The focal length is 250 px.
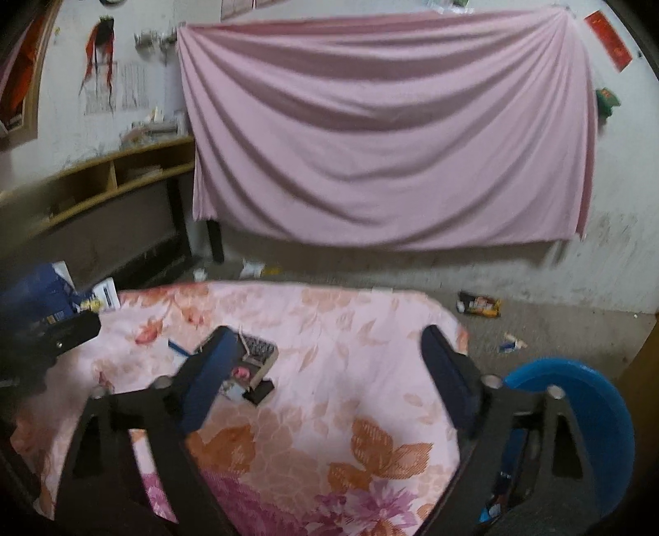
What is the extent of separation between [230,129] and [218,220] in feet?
1.68

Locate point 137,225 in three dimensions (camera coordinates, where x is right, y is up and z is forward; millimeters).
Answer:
(-1009, 201, 1081)

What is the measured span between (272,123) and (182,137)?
41.2cm

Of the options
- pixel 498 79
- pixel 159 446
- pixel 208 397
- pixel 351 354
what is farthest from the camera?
pixel 498 79

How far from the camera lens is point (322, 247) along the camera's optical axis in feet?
3.83

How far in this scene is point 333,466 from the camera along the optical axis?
0.380 ft

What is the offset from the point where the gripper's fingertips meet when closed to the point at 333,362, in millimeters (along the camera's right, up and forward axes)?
(6, -48, 74)

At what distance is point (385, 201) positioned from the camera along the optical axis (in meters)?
0.90

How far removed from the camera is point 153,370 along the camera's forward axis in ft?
0.57

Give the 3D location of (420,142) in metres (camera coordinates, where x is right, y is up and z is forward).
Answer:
(0.341, 0.429, 0.790)

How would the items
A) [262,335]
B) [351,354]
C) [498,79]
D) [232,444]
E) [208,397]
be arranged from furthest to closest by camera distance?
[498,79] → [262,335] → [351,354] → [232,444] → [208,397]

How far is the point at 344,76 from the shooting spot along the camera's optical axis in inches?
29.60

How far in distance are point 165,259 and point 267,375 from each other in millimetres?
1381

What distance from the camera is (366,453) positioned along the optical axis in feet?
0.40

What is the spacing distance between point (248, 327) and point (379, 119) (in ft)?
2.76

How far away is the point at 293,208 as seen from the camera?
1.00 metres

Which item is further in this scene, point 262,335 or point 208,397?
point 262,335

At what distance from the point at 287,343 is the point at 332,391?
0.07 m

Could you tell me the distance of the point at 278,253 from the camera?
1253mm

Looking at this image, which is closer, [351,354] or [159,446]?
[159,446]

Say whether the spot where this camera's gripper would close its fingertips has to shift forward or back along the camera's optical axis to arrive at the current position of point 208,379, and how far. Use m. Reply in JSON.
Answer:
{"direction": "back", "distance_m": 0.054}

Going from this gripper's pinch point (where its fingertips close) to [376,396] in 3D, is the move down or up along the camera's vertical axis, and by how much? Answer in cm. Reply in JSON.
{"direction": "down", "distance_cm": 6.1}

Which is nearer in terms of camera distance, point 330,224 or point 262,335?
point 262,335

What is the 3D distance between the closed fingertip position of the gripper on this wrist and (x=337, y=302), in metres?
0.14

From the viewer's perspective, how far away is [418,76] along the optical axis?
67.9 cm

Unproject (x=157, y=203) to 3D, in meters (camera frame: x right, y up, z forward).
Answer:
(-0.956, 0.337, 1.184)

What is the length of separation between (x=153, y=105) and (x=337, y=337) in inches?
59.45
